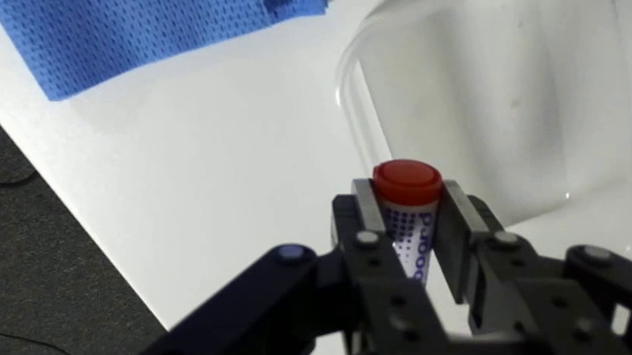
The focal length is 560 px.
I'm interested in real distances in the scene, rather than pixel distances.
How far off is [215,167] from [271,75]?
59 mm

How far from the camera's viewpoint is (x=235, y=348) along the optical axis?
0.312ft

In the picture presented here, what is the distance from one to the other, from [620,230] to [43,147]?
32.3cm

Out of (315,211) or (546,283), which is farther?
(315,211)

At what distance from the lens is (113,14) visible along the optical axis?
0.23 metres

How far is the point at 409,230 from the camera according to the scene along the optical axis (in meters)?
0.16

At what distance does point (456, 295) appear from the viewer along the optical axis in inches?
5.72

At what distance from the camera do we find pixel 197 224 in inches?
12.16

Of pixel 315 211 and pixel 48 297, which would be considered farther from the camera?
pixel 48 297

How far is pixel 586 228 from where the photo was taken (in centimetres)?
33.3

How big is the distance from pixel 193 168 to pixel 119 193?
0.04 m

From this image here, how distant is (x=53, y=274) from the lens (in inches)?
49.11

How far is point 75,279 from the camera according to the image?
1264 millimetres

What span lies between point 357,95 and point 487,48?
0.07 meters

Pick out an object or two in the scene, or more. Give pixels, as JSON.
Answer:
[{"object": "clear container", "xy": [501, 98]}]

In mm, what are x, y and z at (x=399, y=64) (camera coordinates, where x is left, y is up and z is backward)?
(-40, 55, -267)

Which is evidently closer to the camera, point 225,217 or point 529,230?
point 225,217

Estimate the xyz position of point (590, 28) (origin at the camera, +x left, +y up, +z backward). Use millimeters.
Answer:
(-130, 71, -265)
